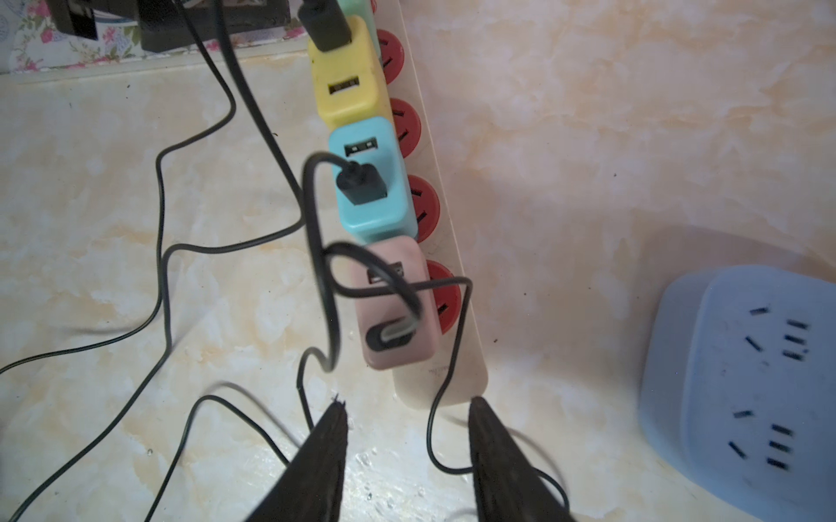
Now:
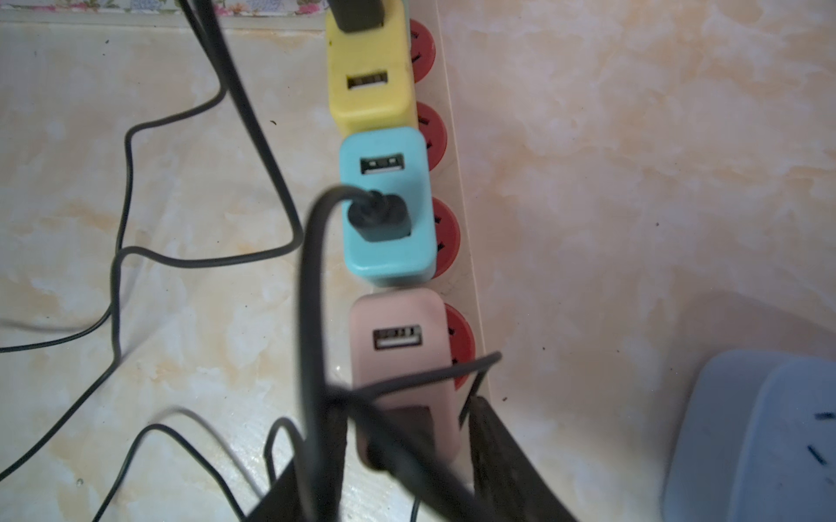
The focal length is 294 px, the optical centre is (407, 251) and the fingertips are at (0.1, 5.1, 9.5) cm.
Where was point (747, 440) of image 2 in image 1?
[695, 339]
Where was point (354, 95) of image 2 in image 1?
[335, 98]
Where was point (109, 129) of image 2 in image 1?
[138, 159]
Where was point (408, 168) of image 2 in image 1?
[381, 147]
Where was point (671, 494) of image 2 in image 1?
[644, 401]
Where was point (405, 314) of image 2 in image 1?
[389, 256]
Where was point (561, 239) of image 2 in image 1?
[532, 199]
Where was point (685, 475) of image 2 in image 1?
[653, 382]
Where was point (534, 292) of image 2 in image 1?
[511, 247]
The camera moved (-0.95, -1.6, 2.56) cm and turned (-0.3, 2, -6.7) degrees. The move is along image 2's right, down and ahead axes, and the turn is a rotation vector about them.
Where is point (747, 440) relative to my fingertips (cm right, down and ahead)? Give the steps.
In image 1: (695, 339)
Lens distortion: small
Corrected for the turn = (695, 339) rotated by (0.3, -2, 6.7) degrees = (664, 366)
Shift in x = 664 − 747 = -83 px
Pixels from centre = 664 − 407 = 257 px
Depth = (focal length × move right − pixels from centre × move ahead) ÷ shift = (294 × (-0.95) − 257 × 2.56) ÷ (-83) = (-279.3 − 657.92) ÷ (-83) = -937.22 ÷ (-83) = 11.3 cm
Right of the camera ≈ 13.1 cm
Down from the camera ≈ 6.8 cm
From the fingertips = (right, down, depth) − fingertips = (13.1, 6.8, 11.3) − (0.1, 5.1, 9.5) = (13.0, 1.7, 1.8) cm
Between the fingers? no
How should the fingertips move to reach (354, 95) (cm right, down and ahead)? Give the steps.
In image 1: (335, 98)
Lens distortion: small, but non-square pixels can throw off triangulation
Depth ≈ 9.0 cm
Right of the camera ≈ -1.6 cm
Down from the camera ≈ -4.5 cm
From the fingertips = (right, down, depth) − fingertips = (-1.6, -4.5, 9.0) − (0.1, 5.1, 9.5) = (-1.7, -9.6, -0.5) cm
Between the fingers? no
